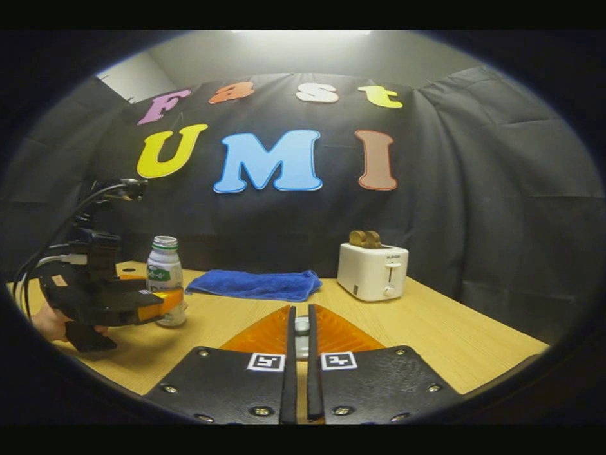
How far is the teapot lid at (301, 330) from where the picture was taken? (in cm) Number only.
10
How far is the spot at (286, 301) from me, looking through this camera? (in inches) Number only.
18
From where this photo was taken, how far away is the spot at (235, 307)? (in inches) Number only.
15
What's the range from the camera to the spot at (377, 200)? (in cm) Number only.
62
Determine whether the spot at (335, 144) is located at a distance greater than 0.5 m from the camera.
Yes
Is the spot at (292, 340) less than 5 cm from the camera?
No
